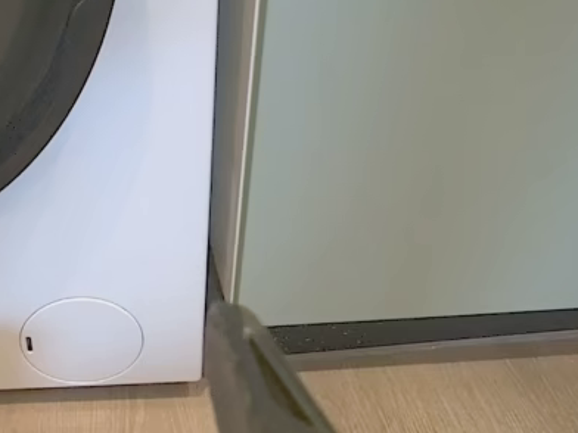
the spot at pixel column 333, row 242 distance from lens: 0.657 m
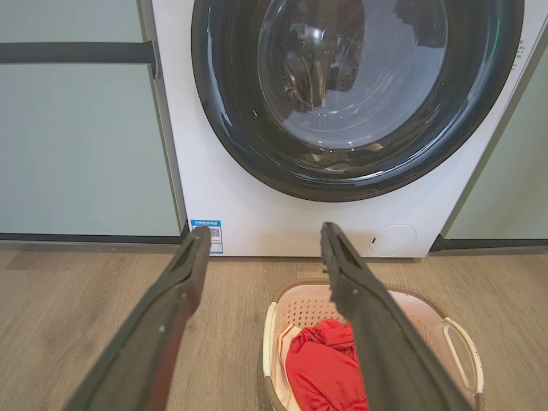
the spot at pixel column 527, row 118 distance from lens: 0.514 m
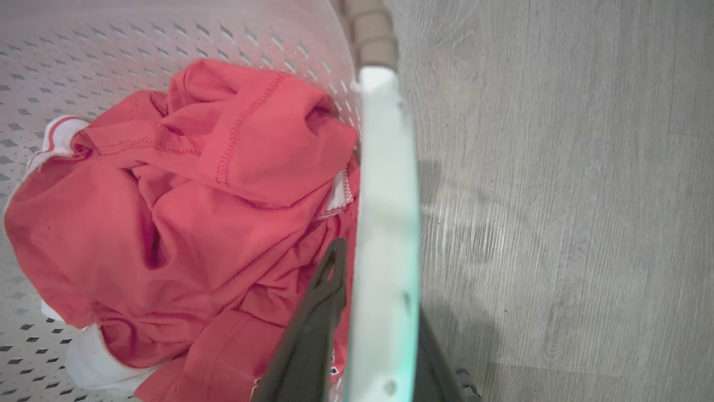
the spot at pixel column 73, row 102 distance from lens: 0.164 m
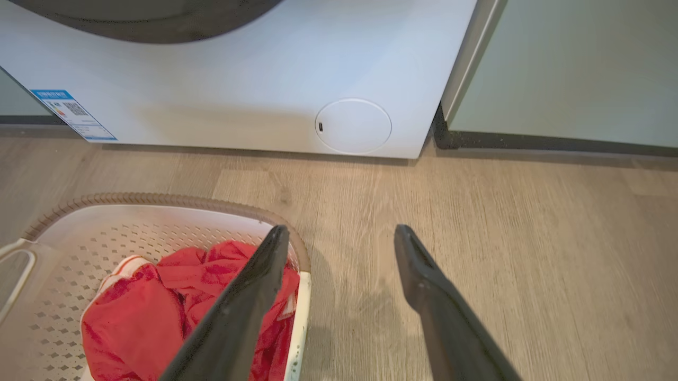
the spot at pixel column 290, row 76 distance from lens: 0.306 m
